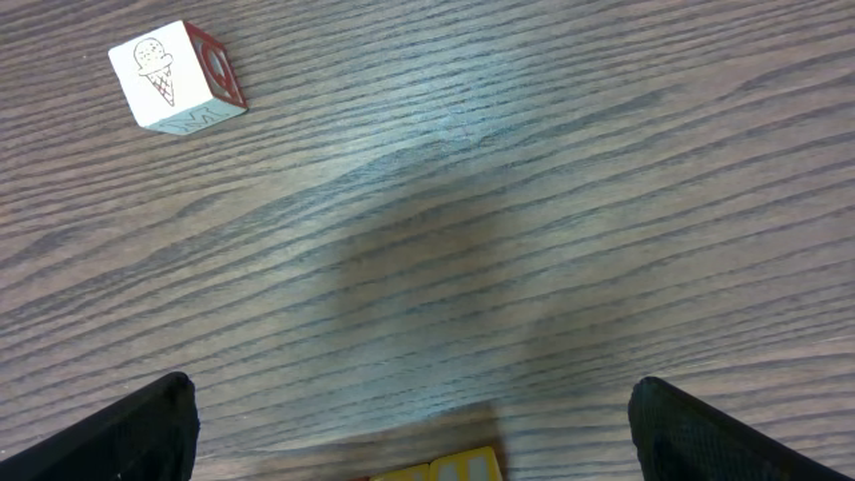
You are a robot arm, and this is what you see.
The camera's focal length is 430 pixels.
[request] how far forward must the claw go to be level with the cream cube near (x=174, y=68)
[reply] 3.6 in
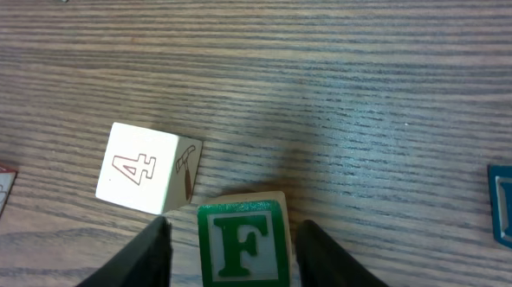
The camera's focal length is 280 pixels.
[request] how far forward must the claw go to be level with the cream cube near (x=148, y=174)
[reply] 0.7 in
